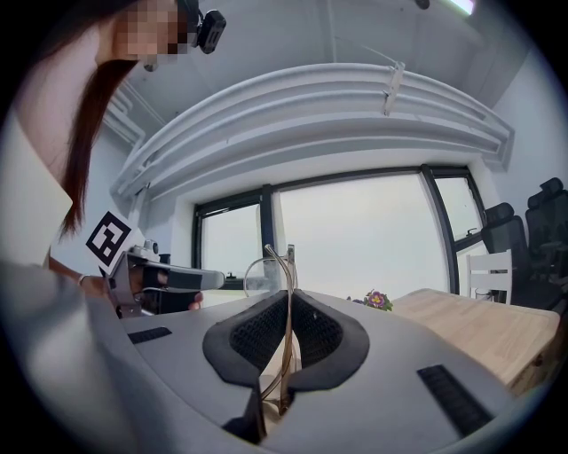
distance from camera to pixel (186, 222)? Its depth is about 49.6 in.
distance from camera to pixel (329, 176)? Its depth is about 46.8 in.
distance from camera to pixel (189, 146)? Its depth is about 33.5 in.
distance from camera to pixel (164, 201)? Its depth is about 48.3 in.
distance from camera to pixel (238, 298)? Its depth is about 44.0 in.
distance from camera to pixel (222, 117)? Its depth is about 28.3 in.
